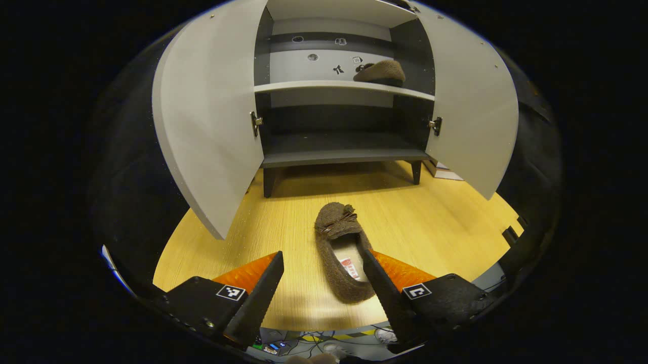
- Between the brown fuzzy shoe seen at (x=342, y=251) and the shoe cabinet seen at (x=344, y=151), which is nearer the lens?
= brown fuzzy shoe
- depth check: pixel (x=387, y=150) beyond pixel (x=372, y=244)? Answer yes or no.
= Yes.
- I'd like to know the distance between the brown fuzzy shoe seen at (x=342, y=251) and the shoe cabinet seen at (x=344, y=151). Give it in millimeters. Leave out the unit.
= 272
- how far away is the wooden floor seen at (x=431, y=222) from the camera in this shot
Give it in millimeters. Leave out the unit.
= 328
